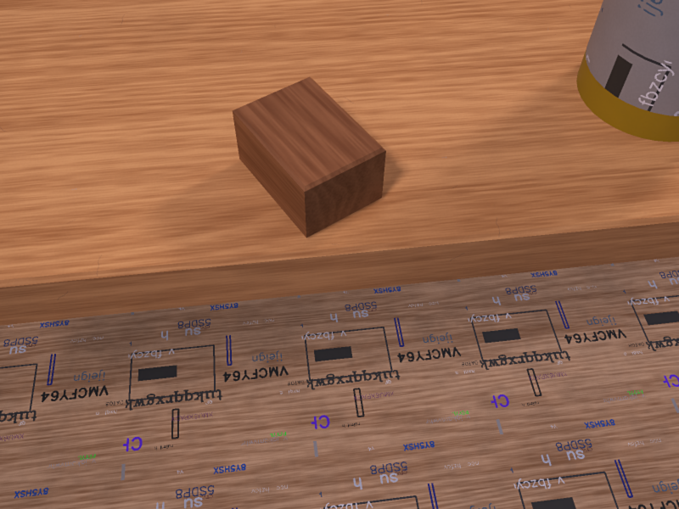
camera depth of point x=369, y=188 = 10.8 inches.
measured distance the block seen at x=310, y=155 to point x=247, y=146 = 1.4 inches.
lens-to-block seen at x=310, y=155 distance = 10.2 inches.
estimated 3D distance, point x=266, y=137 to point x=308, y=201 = 1.2 inches.
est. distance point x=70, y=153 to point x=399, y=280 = 6.0 inches.
